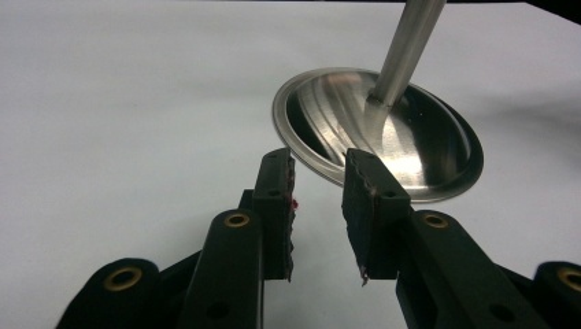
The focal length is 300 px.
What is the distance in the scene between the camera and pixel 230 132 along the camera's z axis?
186 millimetres

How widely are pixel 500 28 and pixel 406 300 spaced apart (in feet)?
1.686

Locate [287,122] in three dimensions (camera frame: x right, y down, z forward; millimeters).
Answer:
(-2, -27, 193)

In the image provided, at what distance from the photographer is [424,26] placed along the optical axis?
0.529 feet

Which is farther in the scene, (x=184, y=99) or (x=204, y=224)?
(x=184, y=99)

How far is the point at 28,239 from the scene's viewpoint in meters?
0.121

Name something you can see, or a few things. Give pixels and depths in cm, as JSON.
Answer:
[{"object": "tall pole", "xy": [407, 47], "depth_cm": 17.0}]

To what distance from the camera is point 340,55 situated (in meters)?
0.288

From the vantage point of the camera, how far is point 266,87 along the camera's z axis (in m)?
0.228

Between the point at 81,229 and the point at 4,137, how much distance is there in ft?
0.266

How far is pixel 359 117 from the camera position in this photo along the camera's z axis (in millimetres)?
205

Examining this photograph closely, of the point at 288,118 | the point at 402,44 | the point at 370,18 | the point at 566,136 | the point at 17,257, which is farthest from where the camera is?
the point at 370,18

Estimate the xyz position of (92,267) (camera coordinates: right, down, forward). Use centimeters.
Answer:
(-7.8, 4.1, 11.7)

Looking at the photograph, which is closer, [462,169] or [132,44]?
[462,169]

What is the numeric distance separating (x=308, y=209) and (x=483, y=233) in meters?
0.093

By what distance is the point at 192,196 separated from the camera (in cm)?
14.7

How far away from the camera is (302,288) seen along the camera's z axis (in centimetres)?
12.2

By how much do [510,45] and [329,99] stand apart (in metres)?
0.322
